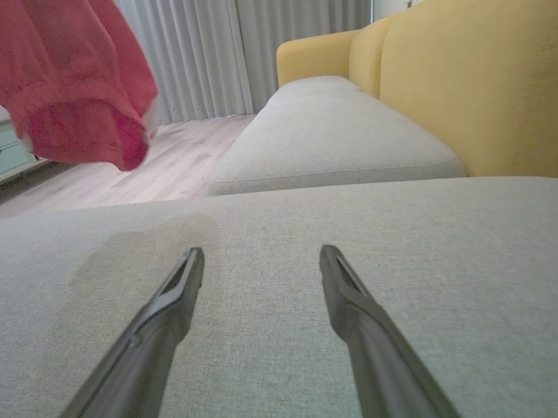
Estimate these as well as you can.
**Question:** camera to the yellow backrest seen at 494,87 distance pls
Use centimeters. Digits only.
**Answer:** 54.9

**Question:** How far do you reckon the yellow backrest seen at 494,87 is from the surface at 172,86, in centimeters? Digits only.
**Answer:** 370.9

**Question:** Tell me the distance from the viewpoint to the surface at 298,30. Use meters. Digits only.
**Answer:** 3.243

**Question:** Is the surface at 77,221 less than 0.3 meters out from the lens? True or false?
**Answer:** False

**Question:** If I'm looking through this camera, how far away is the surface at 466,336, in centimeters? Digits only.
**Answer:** 18.6

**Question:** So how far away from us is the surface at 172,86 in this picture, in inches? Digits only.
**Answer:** 140.7

